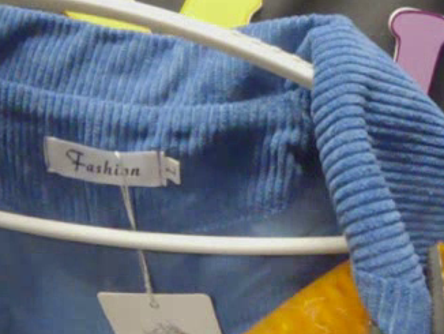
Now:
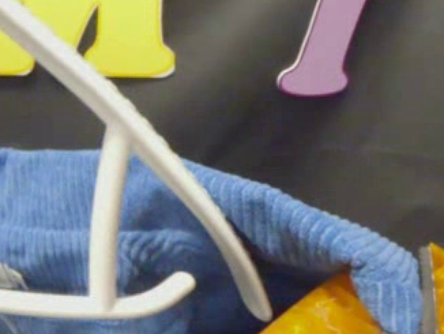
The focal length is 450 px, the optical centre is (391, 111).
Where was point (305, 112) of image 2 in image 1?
hidden
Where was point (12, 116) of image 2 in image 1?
hidden
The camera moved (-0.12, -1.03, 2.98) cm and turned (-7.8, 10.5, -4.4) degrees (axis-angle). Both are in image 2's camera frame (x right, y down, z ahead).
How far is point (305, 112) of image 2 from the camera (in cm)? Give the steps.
Same point in image 1: hidden, so can't triangulate
Estimated depth ≈ 69.0 cm
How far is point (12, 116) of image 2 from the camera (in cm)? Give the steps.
Same point in image 1: hidden, so can't triangulate
Estimated depth ≈ 51.3 cm
